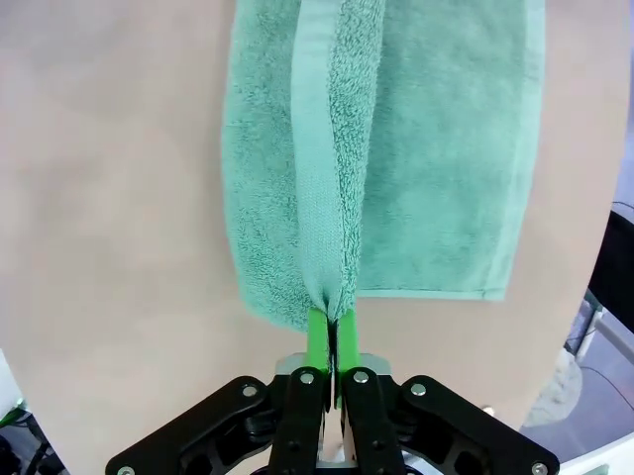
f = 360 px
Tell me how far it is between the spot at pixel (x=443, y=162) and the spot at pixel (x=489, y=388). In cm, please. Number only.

23.0

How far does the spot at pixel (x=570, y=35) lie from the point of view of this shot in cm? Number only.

19.1

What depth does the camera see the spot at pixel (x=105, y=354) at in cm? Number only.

26.9

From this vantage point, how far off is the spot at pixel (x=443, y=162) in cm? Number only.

22.4

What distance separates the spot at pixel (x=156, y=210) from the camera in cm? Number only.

22.6

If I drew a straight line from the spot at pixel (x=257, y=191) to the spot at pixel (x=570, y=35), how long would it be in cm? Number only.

26.2

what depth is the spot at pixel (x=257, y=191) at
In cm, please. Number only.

19.5

